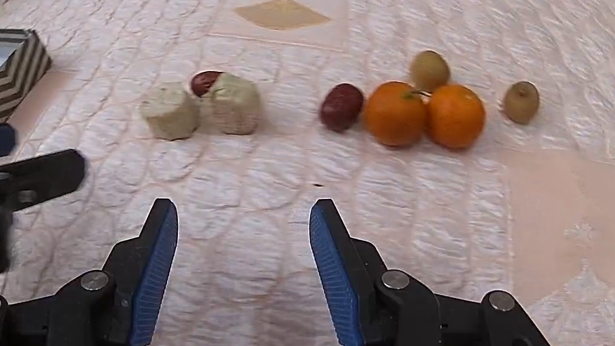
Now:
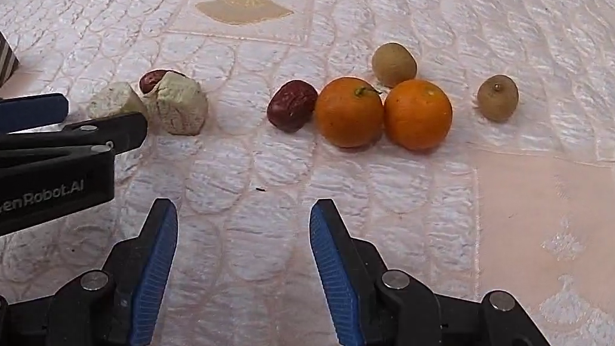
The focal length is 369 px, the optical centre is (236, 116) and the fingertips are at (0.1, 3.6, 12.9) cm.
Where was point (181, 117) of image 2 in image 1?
[237, 116]
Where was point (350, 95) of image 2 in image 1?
[398, 98]
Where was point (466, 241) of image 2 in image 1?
[500, 229]
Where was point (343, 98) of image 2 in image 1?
[391, 101]
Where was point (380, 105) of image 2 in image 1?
[423, 107]
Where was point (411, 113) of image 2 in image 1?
[451, 115]
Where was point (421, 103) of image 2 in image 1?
[459, 105]
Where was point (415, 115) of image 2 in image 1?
[454, 116]
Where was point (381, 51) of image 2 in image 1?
[419, 58]
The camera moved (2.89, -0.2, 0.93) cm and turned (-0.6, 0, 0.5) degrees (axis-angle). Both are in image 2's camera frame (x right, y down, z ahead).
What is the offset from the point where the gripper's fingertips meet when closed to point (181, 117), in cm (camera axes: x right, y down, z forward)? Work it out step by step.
Match in image 1: (237, 116)
Lens distortion: small
Without the rotation = (237, 116) rotated by (0.6, 0, -0.5) degrees = (237, 112)
Disparity in x = 237 - 181 = 56 px
Pixels from centre = 237 - 236 = 1 px
Depth = (focal length × move right - pixels from centre × move ahead) / disparity = (369 × 2.89 - 1 × 0.93) / 56 = (1066.41 - 0.93) / 56 = 1065.48 / 56 = 19.0 cm
Right of the camera = (x - centre x) × depth / focal length = (181 - 236) × 19.0 / 369 = -2.8 cm
Down from the camera = (y - centre y) × depth / focal length = (117 - 116) × 19.0 / 369 = 0.1 cm
Offset = (right, down, depth) - fingertips = (-2.8, 0.1, 19.0) - (0.1, 3.6, 12.9) = (-2.9, -3.5, 6.1) cm
Would closing now pinch that exact spot? no
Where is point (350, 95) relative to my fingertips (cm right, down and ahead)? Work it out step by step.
Match in image 1: (398, 98)
Lens distortion: too large to triangulate
Depth by eye ≈ 15.8 cm
Right of the camera ≈ 5.1 cm
Down from the camera ≈ -0.9 cm
Offset = (right, down, depth) - fingertips = (5.1, -0.9, 15.8) - (0.1, 3.6, 12.9) = (5.0, -4.5, 2.9) cm
Would closing now pinch that exact spot? no
